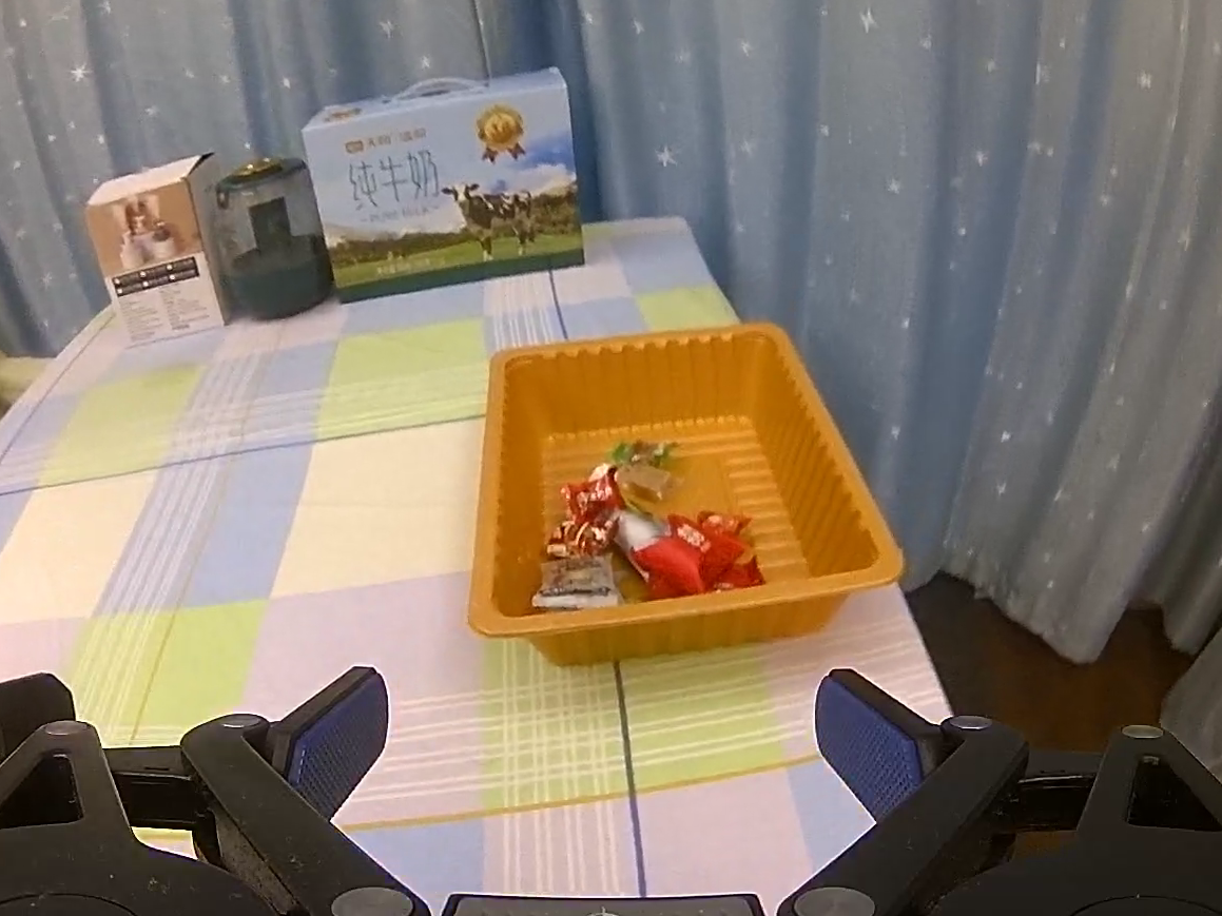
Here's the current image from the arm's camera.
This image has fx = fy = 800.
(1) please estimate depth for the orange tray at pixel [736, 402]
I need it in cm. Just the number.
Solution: 58.9
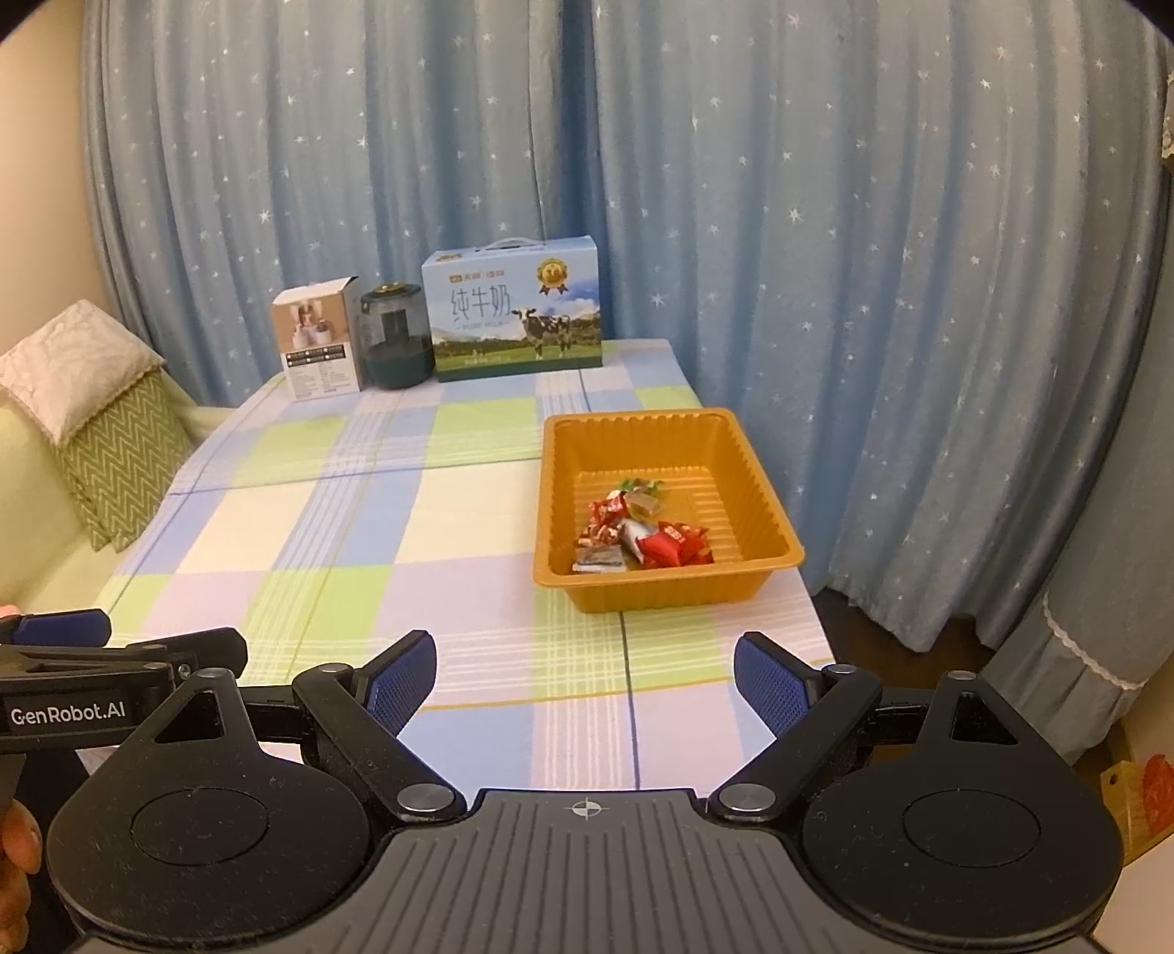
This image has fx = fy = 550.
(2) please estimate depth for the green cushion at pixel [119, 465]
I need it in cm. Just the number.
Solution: 105.0
